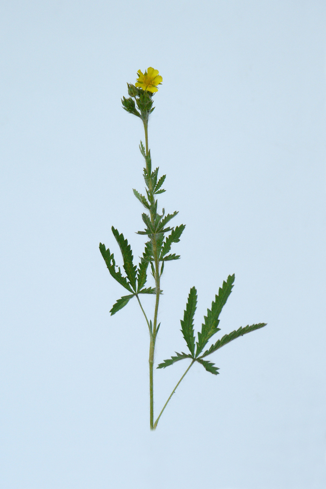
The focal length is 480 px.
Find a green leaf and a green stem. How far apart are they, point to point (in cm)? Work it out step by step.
Green leaf: at (214, 314), depth: about 36.4 cm
Green stem: at (157, 294), depth: about 36.6 cm
Offset in the image plane: about 4.6 cm
Depth offset = 36.6 - 36.4 = 0.2 cm
Straight-line distance = sqrt(offset in the image plane^2 + depth offset^2) = sqrt(4.6^2 + 0.2^2) = 4.6 cm
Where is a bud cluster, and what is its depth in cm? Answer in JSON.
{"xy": [139, 101], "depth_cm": 35.2}
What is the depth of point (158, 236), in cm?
35.8
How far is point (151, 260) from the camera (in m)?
0.370
